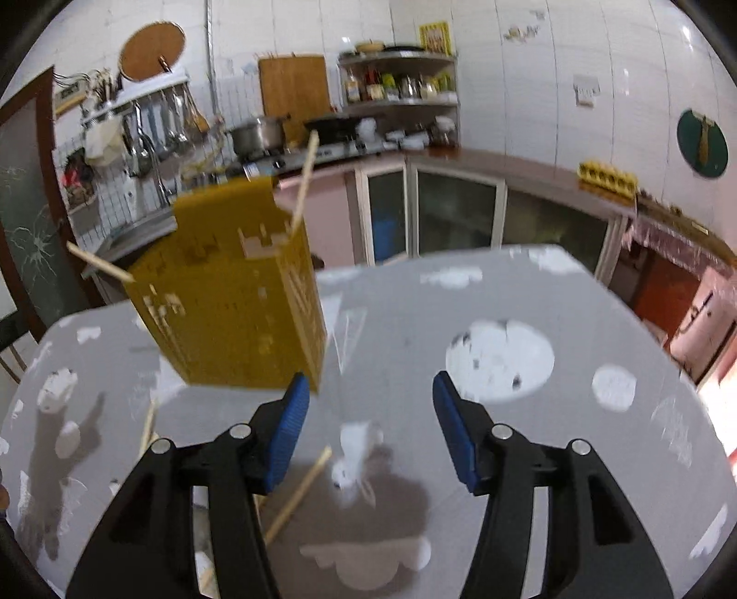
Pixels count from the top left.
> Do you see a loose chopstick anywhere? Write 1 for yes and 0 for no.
1
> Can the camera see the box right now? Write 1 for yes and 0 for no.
1
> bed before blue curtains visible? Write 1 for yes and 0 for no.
0
